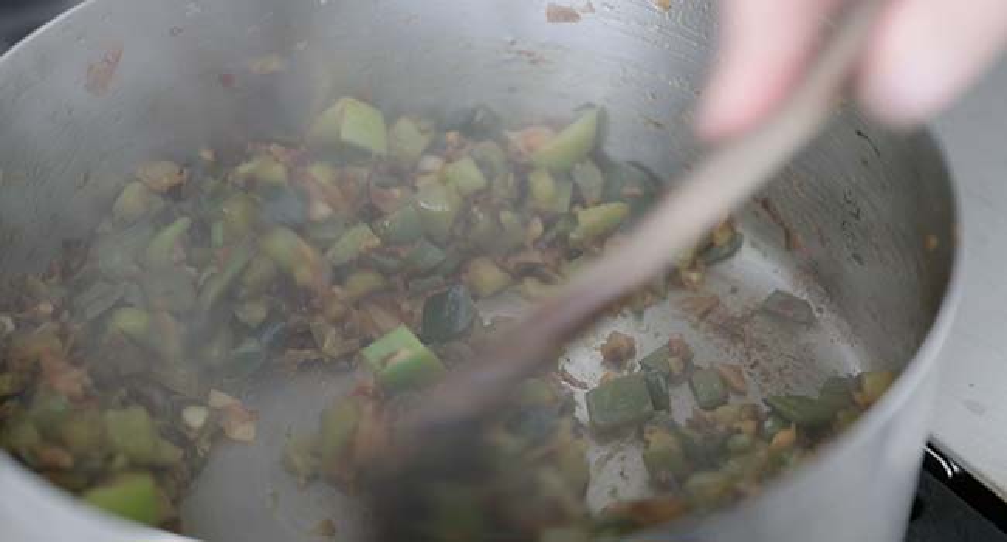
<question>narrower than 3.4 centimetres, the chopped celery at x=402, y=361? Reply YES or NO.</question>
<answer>YES.</answer>
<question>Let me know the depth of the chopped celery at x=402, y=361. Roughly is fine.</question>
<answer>46 centimetres.</answer>
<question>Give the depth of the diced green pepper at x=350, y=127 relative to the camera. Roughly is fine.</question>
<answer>49 centimetres.</answer>
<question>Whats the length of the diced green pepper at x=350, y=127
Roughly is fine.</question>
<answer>2 centimetres.</answer>
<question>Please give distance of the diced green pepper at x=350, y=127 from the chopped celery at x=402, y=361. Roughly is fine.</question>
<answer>7 centimetres.</answer>
